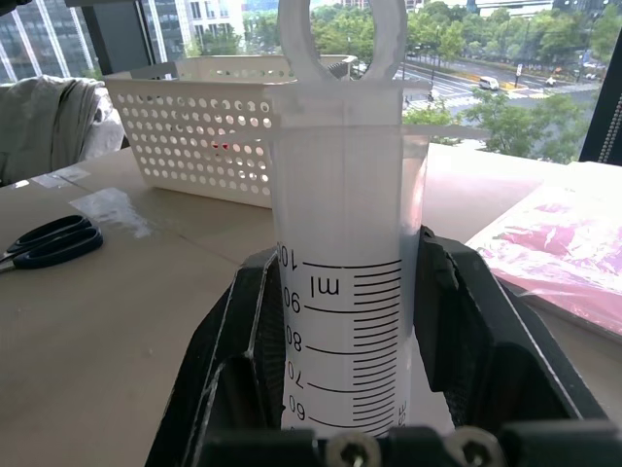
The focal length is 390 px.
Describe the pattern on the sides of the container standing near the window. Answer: Its sides are covered in rows of small round holes.
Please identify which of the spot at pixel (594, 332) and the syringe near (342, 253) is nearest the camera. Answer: The syringe near (342, 253)
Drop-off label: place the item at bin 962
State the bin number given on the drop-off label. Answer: bin 962
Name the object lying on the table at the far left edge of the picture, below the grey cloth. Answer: scissors with dark handles
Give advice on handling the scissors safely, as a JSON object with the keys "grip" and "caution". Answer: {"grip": "hold by the dark handles", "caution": "keep the blades closed and pointed away from people"}
